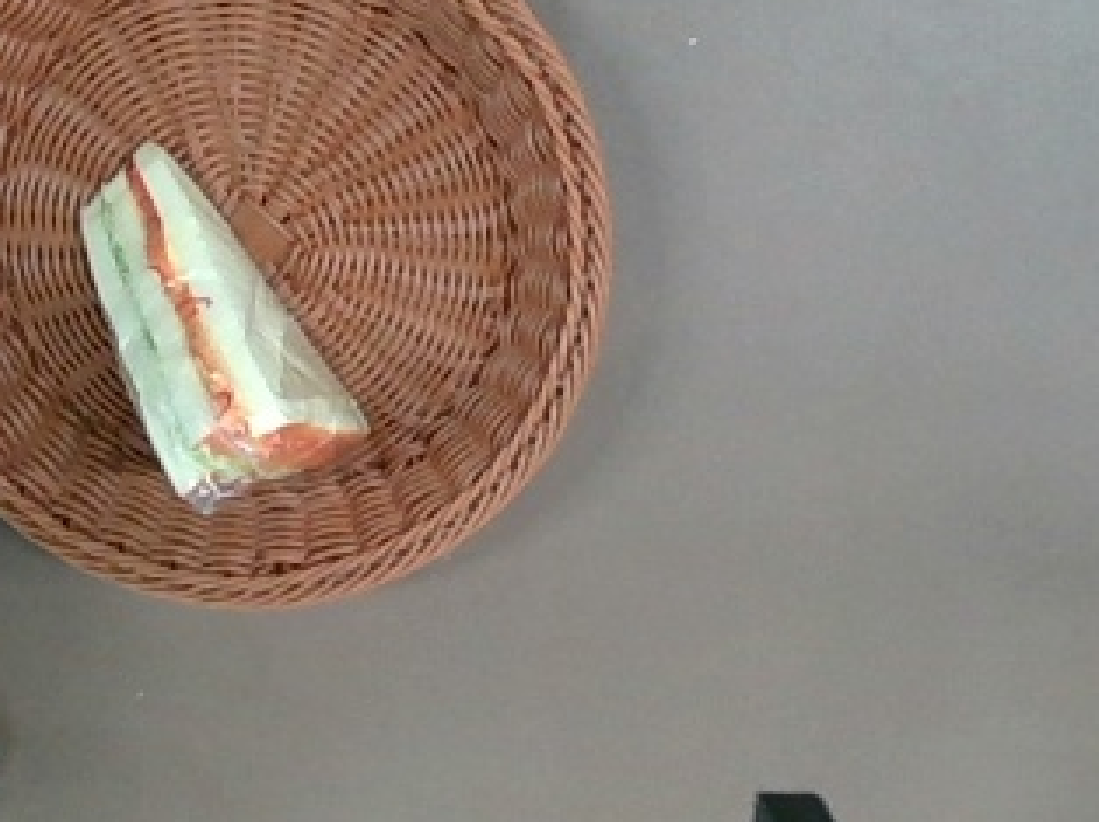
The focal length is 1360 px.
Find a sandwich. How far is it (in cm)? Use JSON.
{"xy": [215, 337], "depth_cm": 49.4}
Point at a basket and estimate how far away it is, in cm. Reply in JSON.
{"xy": [456, 85], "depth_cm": 55.3}
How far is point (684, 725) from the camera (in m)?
0.63
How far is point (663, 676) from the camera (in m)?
0.63
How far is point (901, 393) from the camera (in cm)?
59.7
